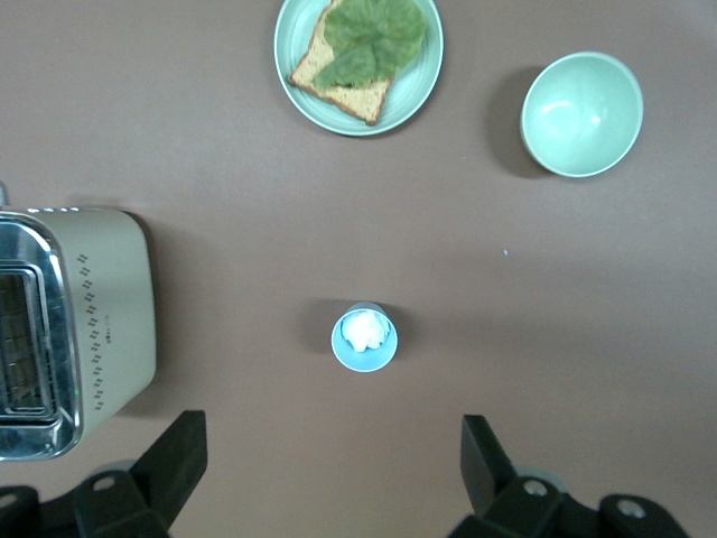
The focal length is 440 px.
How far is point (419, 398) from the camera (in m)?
0.605
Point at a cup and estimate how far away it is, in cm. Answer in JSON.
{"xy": [366, 361], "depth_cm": 53.4}
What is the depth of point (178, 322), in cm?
59.3
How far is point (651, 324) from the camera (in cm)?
58.0
